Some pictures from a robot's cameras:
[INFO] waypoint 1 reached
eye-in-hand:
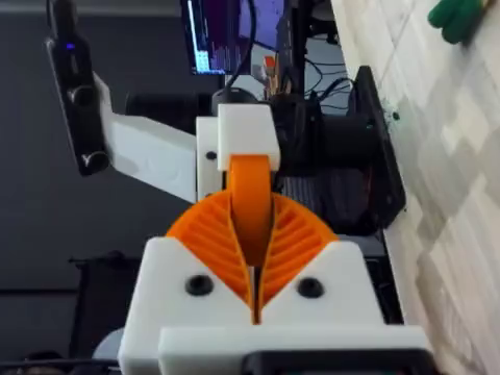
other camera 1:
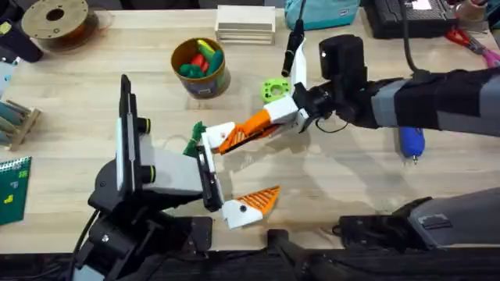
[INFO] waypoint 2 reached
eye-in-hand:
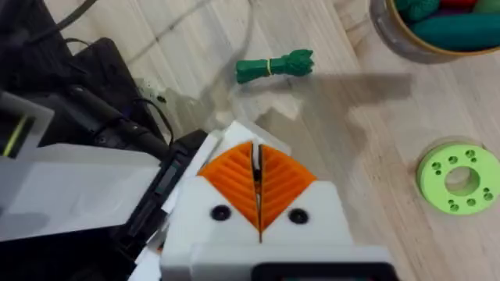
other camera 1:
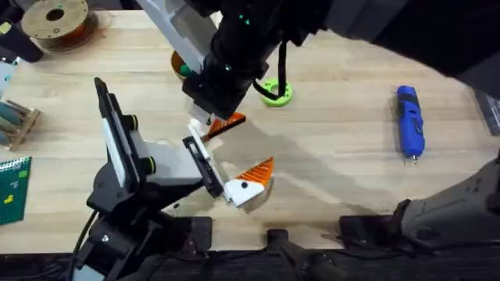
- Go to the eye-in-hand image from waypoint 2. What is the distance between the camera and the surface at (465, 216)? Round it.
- 0.4 meters
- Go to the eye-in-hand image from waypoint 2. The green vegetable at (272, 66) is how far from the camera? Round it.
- 0.4 meters
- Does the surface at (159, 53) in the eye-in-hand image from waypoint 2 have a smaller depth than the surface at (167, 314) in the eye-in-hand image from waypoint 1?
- no
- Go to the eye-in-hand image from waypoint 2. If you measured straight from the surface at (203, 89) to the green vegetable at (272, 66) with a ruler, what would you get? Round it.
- 0.1 meters
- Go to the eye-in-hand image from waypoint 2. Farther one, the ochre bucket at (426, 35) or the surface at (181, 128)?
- the surface at (181, 128)
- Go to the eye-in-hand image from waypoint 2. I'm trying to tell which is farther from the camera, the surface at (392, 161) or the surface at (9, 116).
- the surface at (392, 161)
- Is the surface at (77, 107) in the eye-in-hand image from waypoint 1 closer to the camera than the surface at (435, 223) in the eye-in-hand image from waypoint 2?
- yes
